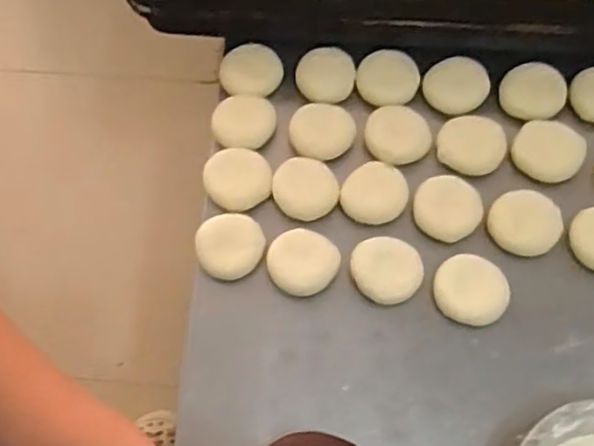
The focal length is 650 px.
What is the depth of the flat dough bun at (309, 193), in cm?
65.6
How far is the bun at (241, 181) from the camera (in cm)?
66.5
